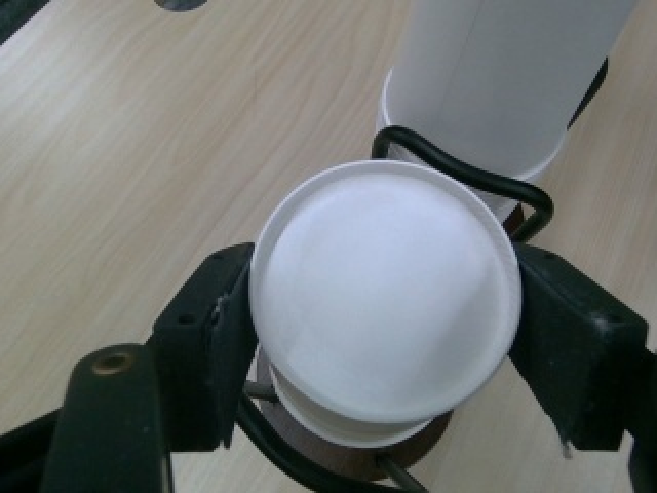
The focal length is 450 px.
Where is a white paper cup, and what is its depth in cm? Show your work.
Location: (387, 282)
Opposite edges: (342, 167), (428, 418)
Size in the image = √((428 − 342)² + (418 − 167)²) = 265 px
Real size ≈ 5.0 cm
Distance from the camera = focal length × real size ÷ size in the image = 450 × 5.0 ÷ 265 = 8.5 cm
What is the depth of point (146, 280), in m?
0.27
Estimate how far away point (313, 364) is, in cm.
8.1
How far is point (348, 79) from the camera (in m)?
0.32
